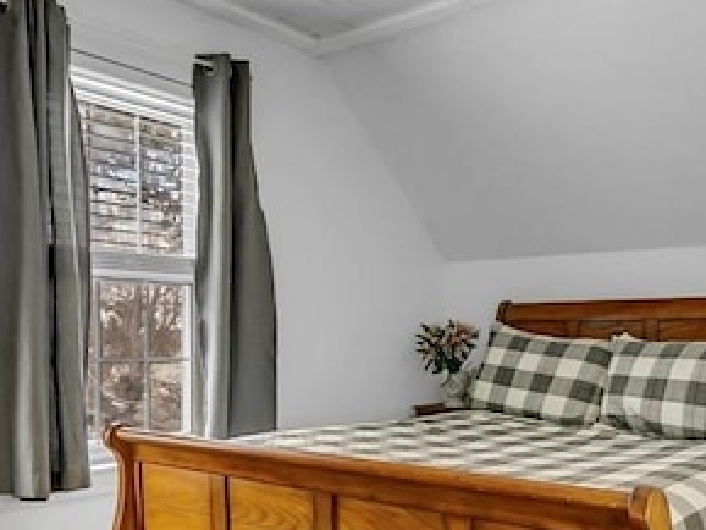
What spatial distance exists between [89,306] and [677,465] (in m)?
1.99

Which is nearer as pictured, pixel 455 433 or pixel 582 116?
pixel 455 433

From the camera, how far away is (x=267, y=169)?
3681 millimetres

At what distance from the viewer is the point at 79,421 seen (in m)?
2.73

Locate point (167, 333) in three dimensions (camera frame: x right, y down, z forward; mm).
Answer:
(-737, 284, 3317)

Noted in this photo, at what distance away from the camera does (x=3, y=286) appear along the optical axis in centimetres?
265

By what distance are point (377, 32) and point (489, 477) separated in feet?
8.36

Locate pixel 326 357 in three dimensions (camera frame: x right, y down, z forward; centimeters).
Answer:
(-12, 45, 387)

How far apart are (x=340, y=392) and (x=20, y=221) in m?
1.75

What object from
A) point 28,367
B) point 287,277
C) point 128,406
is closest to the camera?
point 28,367

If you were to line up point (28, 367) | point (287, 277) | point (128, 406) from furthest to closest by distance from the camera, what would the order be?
point (287, 277) → point (128, 406) → point (28, 367)

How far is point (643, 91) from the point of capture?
3.31m

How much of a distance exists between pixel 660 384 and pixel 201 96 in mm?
2088

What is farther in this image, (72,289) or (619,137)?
(619,137)

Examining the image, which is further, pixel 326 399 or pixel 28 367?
pixel 326 399

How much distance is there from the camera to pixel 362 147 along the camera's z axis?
13.7 feet

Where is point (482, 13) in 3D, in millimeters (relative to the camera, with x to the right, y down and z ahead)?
(530, -1000, 3426)

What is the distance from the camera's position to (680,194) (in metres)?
3.53

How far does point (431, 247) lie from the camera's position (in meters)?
4.49

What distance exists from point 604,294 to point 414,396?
1.13 m

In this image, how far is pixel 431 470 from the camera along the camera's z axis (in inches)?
67.0

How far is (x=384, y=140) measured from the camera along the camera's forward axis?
4174 millimetres

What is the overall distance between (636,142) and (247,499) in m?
2.30
